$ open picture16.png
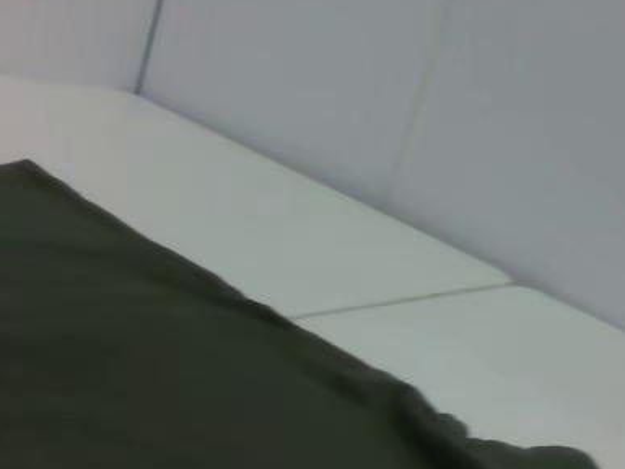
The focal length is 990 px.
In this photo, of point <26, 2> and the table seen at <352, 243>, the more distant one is point <26, 2>.
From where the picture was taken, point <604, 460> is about 58 cm away.
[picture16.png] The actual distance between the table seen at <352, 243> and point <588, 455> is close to 35 cm.
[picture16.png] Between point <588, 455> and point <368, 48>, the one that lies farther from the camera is point <368, 48>.
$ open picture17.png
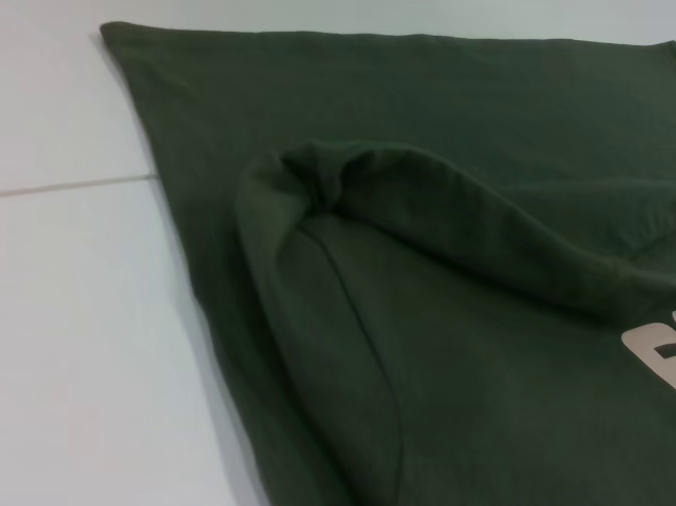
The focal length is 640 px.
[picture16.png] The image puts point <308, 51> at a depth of 107 cm.
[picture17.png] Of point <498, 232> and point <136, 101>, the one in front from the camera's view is point <498, 232>.
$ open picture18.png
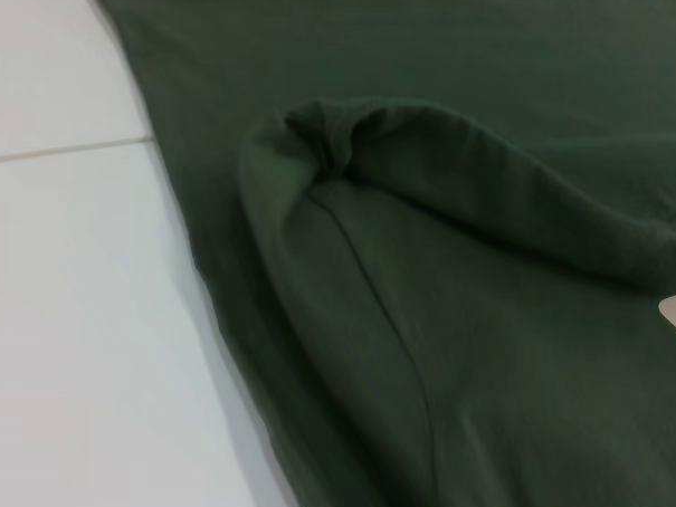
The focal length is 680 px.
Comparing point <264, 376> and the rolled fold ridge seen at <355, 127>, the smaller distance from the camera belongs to point <264, 376>.
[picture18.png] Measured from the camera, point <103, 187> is 28 cm away.
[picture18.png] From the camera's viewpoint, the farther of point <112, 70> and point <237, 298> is point <112, 70>.
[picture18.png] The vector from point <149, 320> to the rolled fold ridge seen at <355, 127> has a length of 11 cm.
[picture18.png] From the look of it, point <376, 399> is 22 cm from the camera.
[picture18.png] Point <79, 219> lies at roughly 27 cm from the camera.
